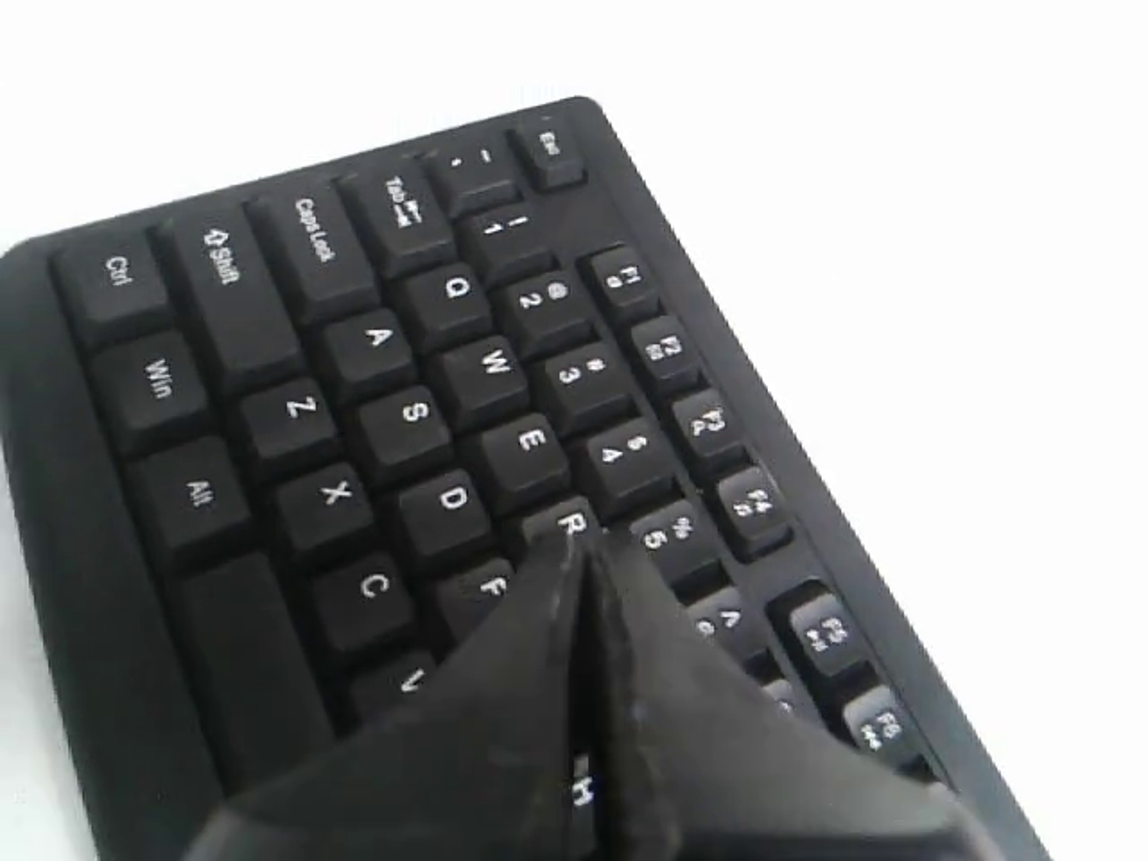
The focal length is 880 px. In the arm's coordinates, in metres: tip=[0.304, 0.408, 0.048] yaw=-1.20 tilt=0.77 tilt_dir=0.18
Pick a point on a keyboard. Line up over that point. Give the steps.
Keyboard: pixel (309, 399)
Spot straight below the gripper: (514, 683)
Offset right in the picture ≈ -0.044 m
Offset up in the picture ≈ 0.049 m
Picture right, in the arm's axes = (cos(yaw), sin(yaw)) = (cos(-1.20), sin(-1.20)) = (0.362, -0.932)
Picture up, in the arm's axes = (-sin(yaw), cos(yaw)) = (0.932, 0.362)
Move = offset right * picture right + offset up * picture up = -0.044 * (0.362, -0.932) + 0.049 * (0.932, 0.362) = (0.030, 0.059) m
Target = tip + move = (0.304, 0.408) + (0.030, 0.059) = (0.334, 0.467) m
Length of the move = sqrt(0.030^2 + 0.059^2) = 0.066 m
Lined up to begin with (within 0.02 m)? 0.066 >= 0.02, so no
